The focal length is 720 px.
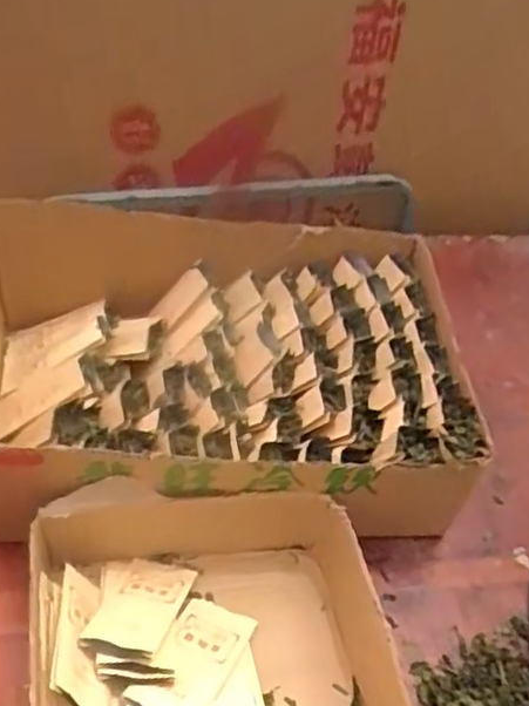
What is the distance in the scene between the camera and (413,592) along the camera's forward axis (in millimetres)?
566

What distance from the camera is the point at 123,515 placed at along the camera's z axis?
19.67 inches

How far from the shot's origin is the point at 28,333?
0.678 meters

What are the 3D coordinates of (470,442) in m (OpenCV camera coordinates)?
(0.144, 0.065, 0.523)

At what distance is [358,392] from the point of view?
0.571 metres

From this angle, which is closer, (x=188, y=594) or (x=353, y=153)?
(x=188, y=594)

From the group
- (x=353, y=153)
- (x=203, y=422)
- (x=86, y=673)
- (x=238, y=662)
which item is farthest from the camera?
(x=353, y=153)

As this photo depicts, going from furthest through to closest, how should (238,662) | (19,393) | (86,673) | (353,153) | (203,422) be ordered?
(353,153) → (19,393) → (203,422) → (238,662) → (86,673)

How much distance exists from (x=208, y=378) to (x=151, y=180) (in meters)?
0.399

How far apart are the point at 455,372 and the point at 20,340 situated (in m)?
0.392

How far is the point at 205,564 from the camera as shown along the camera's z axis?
0.545m

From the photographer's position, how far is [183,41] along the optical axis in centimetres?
85.4

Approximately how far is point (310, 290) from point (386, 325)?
7.4 centimetres

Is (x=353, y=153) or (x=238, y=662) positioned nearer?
(x=238, y=662)

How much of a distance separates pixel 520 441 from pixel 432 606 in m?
0.186

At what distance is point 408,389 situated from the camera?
57.0cm

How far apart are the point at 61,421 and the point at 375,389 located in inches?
9.48

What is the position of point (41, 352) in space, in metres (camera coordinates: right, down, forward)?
(-0.202, 0.000, 0.638)

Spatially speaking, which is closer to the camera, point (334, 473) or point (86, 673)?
point (86, 673)

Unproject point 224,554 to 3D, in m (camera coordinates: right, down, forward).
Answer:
(-0.031, 0.159, 0.552)

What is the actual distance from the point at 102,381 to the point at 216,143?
0.363 meters

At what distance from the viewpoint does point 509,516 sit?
2.048 ft

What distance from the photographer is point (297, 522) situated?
0.542 meters
